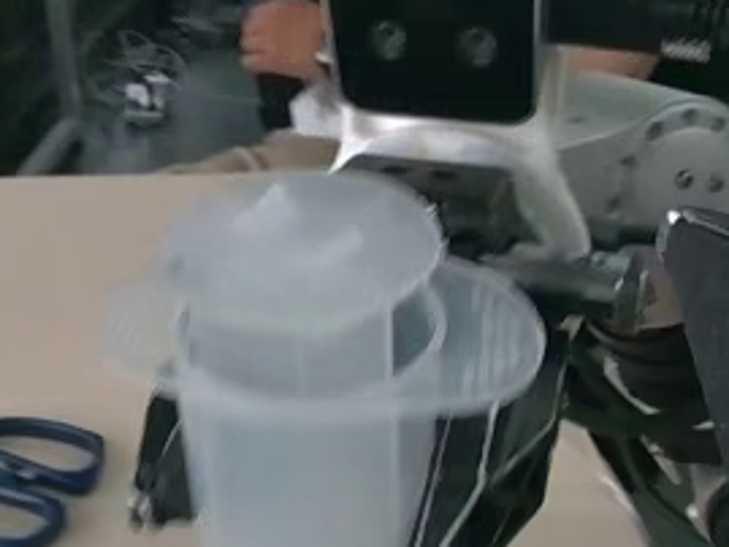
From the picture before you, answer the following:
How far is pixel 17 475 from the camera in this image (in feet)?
1.542

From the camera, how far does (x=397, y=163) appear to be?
0.236 m

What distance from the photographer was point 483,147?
23.3 cm

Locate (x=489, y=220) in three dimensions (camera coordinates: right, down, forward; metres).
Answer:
(0.025, -0.011, 0.228)

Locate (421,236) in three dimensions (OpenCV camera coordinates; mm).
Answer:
(9, -6, 187)

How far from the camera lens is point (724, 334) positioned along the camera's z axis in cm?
9.8

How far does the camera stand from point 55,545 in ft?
1.464

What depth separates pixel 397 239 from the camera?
0.187 metres

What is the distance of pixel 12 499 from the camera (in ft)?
1.505

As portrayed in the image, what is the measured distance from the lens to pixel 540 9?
20.8cm

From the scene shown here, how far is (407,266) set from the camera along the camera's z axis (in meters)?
0.176
